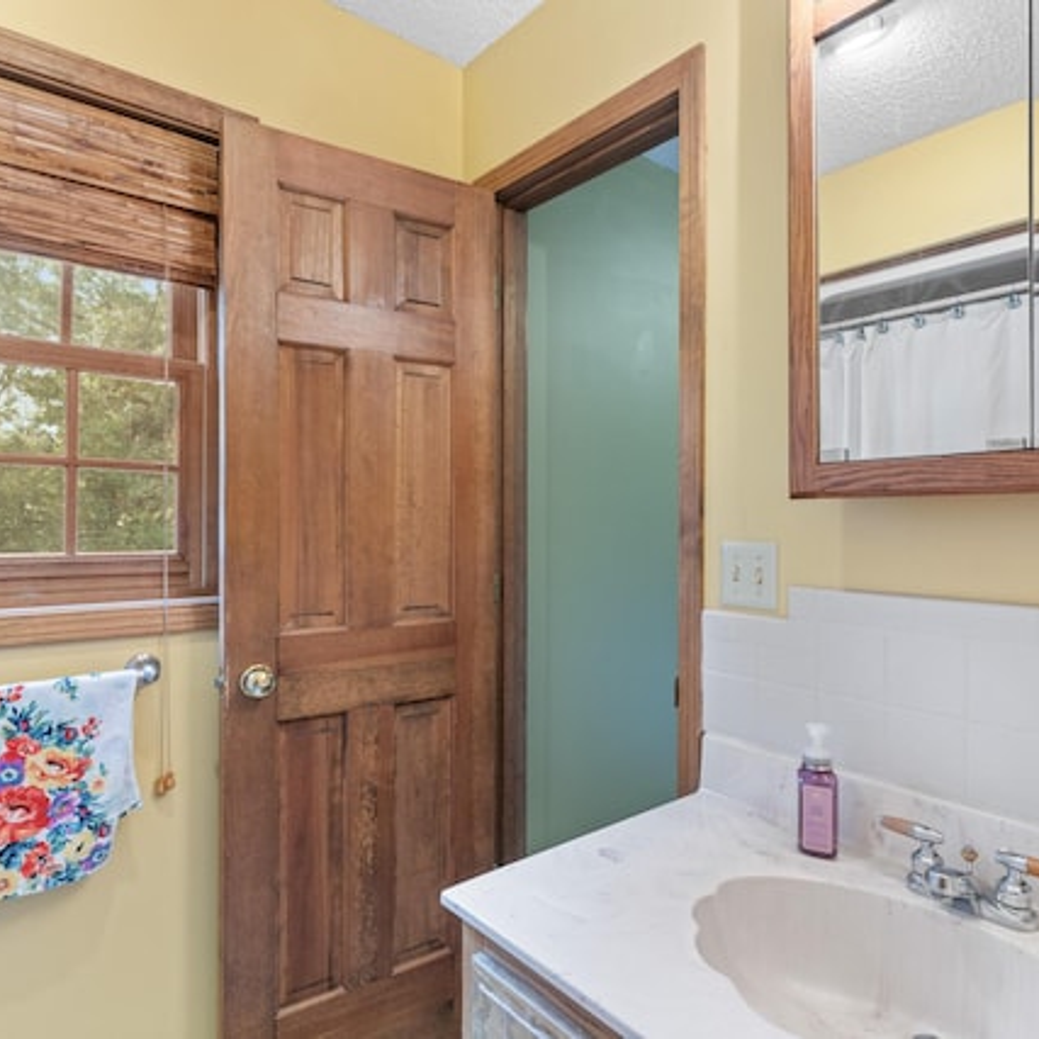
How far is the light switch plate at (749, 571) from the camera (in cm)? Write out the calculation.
Endpoints: (750, 541), (750, 610)
True size ≈ 11.7 cm
Apparent size = 610 - 541 = 69 px
Focal length ≈ 690 px
Depth = focal length · true size / apparent size = 690 · 11.7 / 69 = 117.0 cm
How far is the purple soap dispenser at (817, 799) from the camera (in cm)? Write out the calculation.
Endpoints: (818, 723), (817, 857)
True size ≈ 19.0 cm
Apparent size = √((818 - 817)² + (857 - 723)²) = 134 px
Depth = focal length · true size / apparent size = 690 · 19.0 / 134 = 97.8 cm
